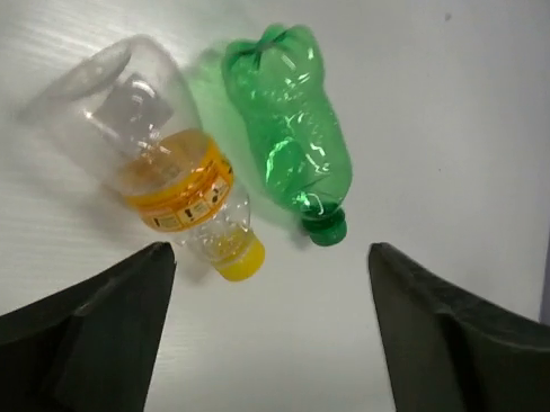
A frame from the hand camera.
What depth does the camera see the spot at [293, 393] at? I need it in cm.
35.0 centimetres or so.

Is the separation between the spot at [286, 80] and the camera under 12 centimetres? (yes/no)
No

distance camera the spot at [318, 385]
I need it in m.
0.368 metres.

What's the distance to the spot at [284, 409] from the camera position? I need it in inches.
About 13.6 inches from the camera.

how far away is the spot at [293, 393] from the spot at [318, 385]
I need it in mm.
Roughly 28 millimetres.

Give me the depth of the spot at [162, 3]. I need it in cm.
It's 25.7 centimetres away.

